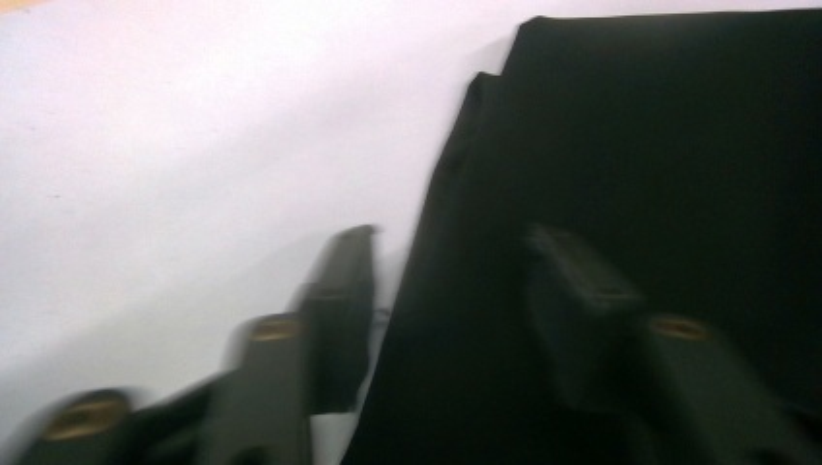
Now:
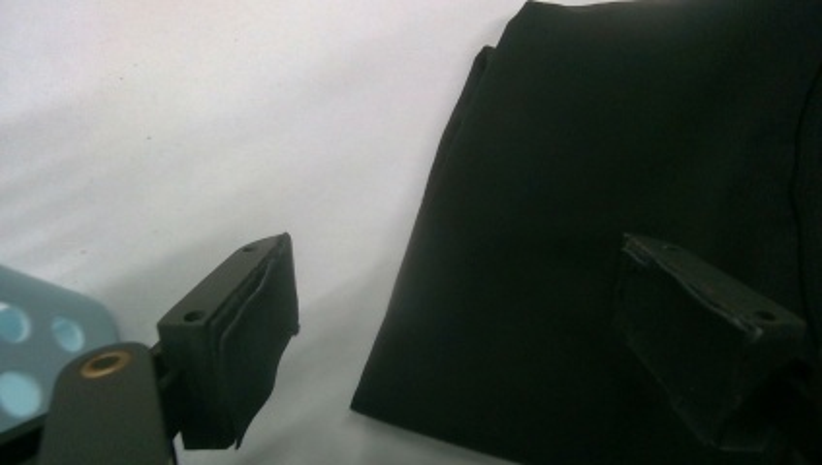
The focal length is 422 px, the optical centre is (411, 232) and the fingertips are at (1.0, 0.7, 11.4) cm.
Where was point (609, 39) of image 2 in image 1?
[616, 55]
